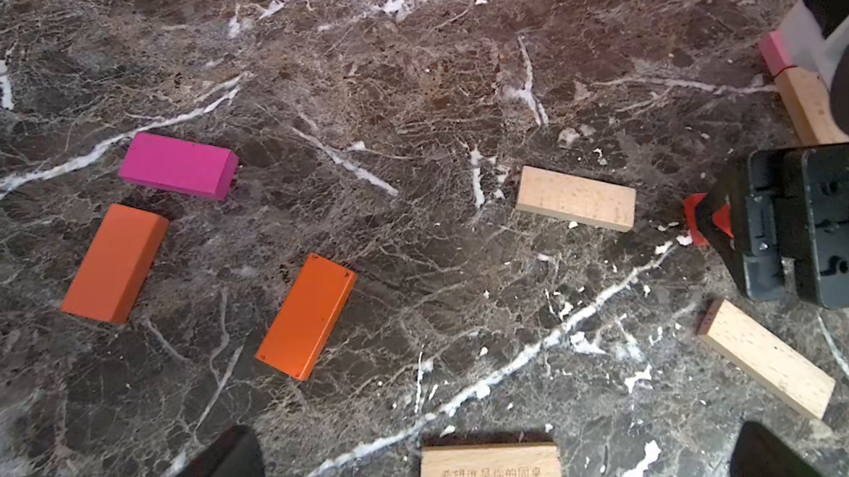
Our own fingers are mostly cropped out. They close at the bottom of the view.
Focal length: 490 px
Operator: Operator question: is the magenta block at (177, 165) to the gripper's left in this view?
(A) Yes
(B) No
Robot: (A) Yes
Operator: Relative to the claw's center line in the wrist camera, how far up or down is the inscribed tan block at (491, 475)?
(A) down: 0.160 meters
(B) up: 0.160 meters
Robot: (A) down: 0.160 meters
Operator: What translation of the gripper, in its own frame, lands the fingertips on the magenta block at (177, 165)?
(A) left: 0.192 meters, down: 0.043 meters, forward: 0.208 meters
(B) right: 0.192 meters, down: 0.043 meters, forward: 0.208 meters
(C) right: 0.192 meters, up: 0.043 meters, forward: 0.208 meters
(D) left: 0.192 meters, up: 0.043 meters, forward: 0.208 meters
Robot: (A) left: 0.192 meters, down: 0.043 meters, forward: 0.208 meters
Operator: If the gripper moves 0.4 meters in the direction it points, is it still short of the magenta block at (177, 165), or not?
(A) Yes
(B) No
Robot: (B) No
